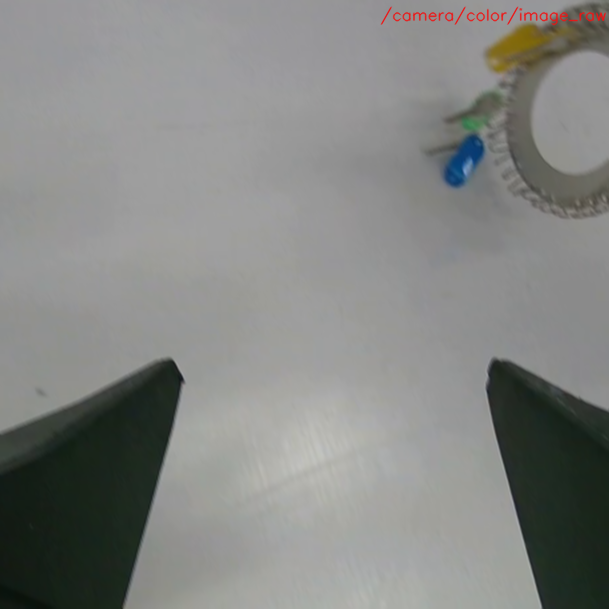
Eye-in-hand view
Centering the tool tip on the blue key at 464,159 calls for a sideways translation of 11cm to the right.
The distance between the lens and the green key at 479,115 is 47cm.
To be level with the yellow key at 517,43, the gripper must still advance 32cm.
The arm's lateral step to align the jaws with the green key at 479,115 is 13cm to the right.
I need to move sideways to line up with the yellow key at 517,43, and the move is 14cm to the right.
